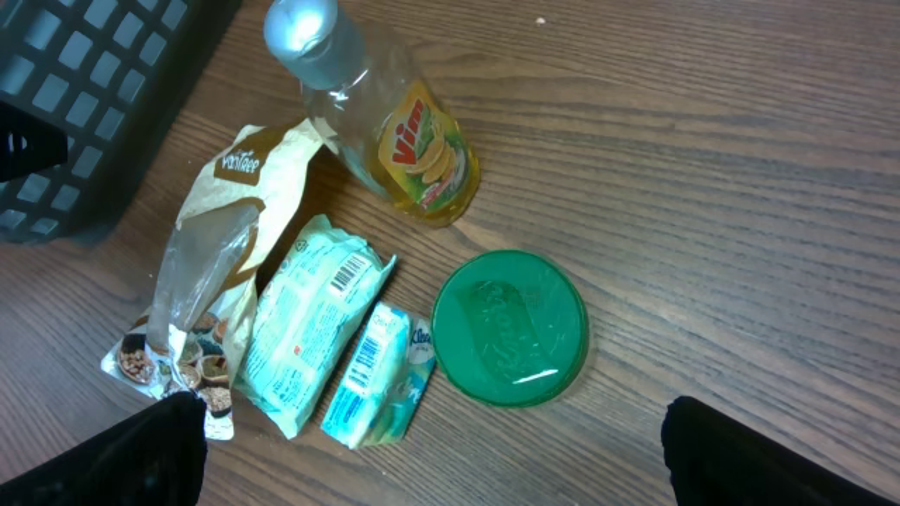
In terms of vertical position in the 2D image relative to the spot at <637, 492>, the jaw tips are further up.
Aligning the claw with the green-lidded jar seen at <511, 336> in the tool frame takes 26 mm right and 39 mm down.
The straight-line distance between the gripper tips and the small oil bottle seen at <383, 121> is 144 mm.
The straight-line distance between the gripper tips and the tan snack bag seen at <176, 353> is 230 mm.
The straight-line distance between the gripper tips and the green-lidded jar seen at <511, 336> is 97 mm.
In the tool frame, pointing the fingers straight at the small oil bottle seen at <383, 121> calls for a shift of 28 mm left and 40 mm up.
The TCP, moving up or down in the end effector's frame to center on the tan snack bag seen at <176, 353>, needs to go 92 mm down.
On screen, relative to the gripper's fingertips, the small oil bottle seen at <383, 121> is higher.
